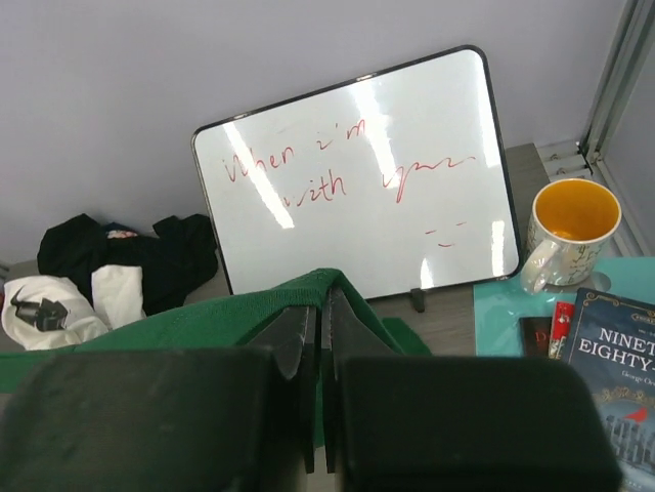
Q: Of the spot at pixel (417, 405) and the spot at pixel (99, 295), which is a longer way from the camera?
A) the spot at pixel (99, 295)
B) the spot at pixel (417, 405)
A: A) the spot at pixel (99, 295)
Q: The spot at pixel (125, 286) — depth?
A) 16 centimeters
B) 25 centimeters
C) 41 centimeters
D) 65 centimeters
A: D) 65 centimeters
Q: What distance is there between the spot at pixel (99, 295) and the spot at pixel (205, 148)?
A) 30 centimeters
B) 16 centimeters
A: A) 30 centimeters
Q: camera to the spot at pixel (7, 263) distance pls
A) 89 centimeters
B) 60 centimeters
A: A) 89 centimeters
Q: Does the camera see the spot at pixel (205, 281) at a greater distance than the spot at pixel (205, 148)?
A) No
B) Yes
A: B) Yes
